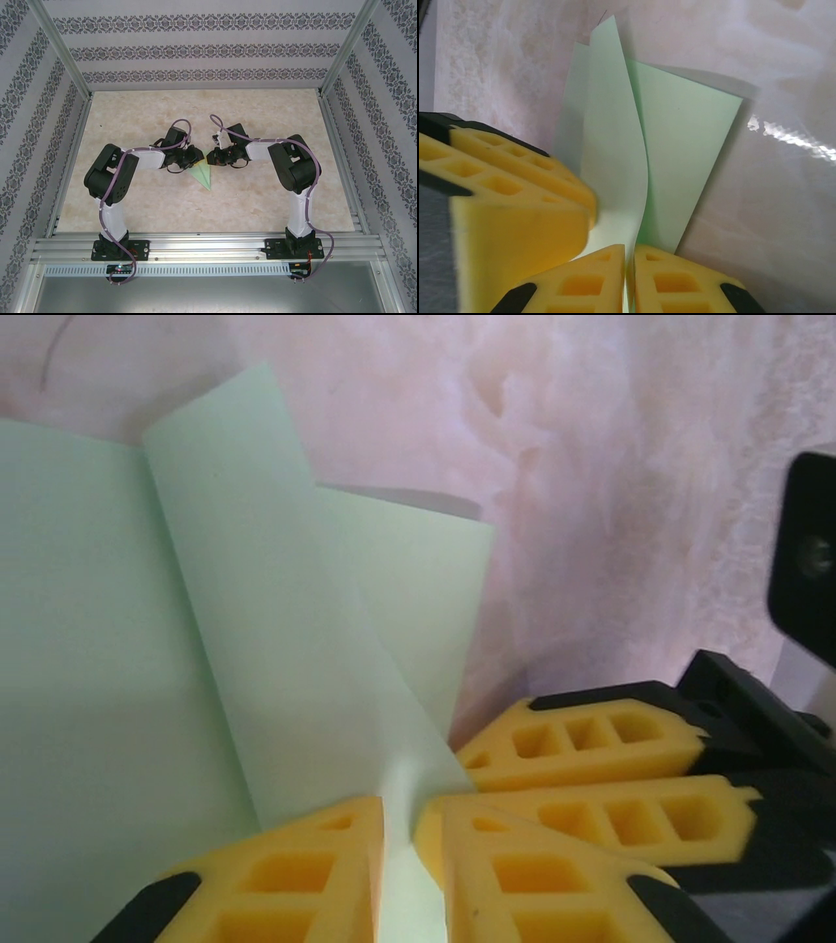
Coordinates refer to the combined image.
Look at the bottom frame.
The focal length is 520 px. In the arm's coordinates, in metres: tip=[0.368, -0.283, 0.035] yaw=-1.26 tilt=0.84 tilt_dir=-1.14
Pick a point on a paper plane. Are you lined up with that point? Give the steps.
Paper plane: pixel (299, 668)
Where the gripper would land, going straight down: (384, 801)
Offset right in the image ≈ -0.011 m
Offset up in the image ≈ 0.030 m
Image right, in the arm's axes = (cos(yaw), sin(yaw)) = (cos(-1.26), sin(-1.26)) = (0.306, -0.952)
Image up, in the arm's axes = (-sin(yaw), cos(yaw)) = (0.952, 0.306)
Move = offset right · image right + offset up · image up = -0.011 · (0.306, -0.952) + 0.030 · (0.952, 0.306) = (0.025, 0.020) m
Goal = tip + move = (0.368, -0.283) + (0.025, 0.020) = (0.393, -0.263) m
Length of the move = √(0.025² + 0.020²) = 0.032 m
Lined up (within 0.02 m)? 0.032 ≥ 0.02, so no
